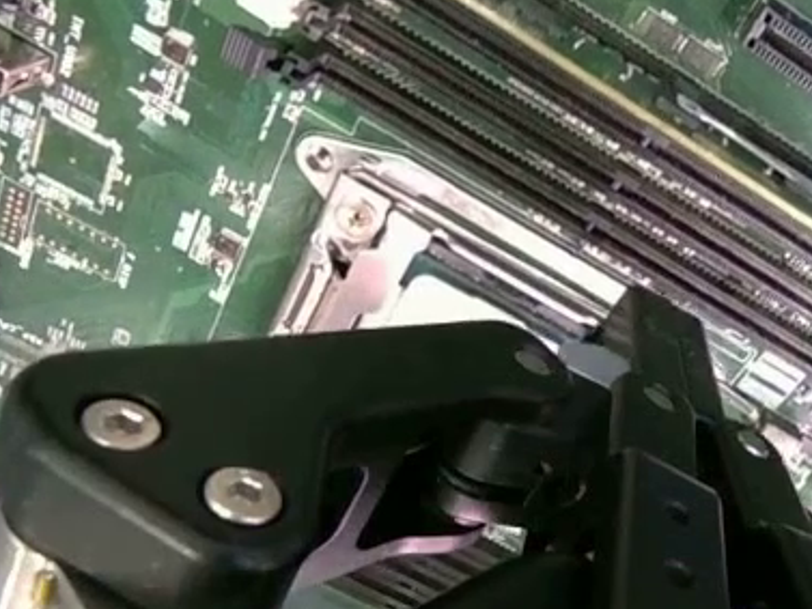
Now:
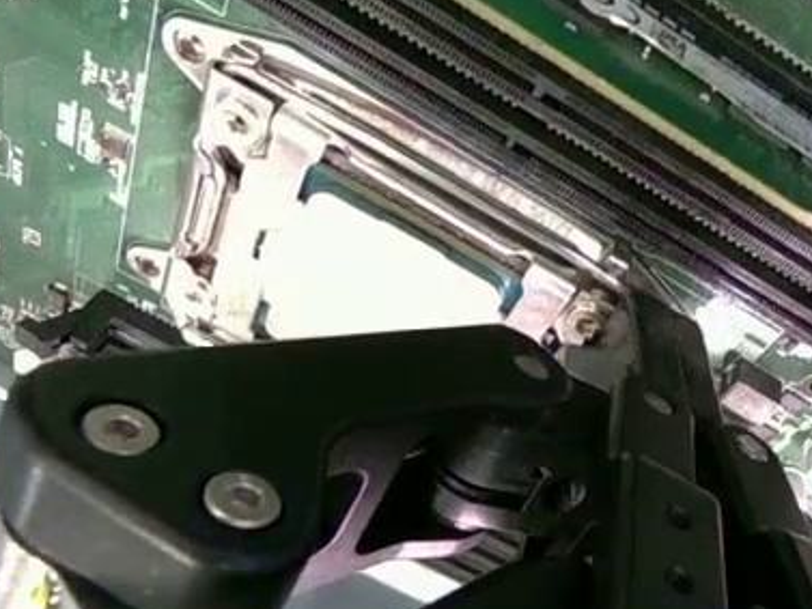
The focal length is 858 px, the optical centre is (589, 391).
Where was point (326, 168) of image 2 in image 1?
[426, 257]
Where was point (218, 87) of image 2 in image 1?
[344, 189]
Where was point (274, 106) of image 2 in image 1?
[390, 204]
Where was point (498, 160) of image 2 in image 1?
[577, 243]
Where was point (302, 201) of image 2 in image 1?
[403, 285]
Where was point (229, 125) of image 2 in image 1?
[349, 221]
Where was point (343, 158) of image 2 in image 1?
[443, 247]
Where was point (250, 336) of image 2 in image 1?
hidden
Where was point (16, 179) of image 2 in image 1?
[121, 283]
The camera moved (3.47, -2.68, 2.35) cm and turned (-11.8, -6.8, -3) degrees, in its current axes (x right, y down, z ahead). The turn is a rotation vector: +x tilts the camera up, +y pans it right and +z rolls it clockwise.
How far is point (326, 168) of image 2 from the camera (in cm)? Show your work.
Match in image 1: (426, 257)
Lens distortion: small
With the camera's turn undone = (426, 257) rotated by (11.8, 6.8, 3) degrees = (536, 64)
Disparity in x = 536 - 326 = 210 px
Pixels from centre = 536 - 589 = -53 px
Depth = (focal length * move right - pixels from centre * move ahead) / disparity = (858 * 3.47 - (-53) * 2.35) / 210 = (2977.26 - (-124.55)) / 210 = 3101.81 / 210 = 14.8 cm
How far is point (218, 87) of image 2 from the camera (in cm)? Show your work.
Match in image 1: (344, 189)
Lens distortion: small
With the camera's turn undone = (344, 189) rotated by (11.8, 6.8, 3) degrees = (453, -13)
Disparity in x = 453 - 218 = 235 px
Pixels from centre = 453 - 589 = -136 px
Depth = (focal length * move right - pixels from centre * move ahead) / disparity = (858 * 3.47 - (-136) * 2.35) / 235 = (2977.26 - (-319.6)) / 235 = 3296.86 / 235 = 14.0 cm
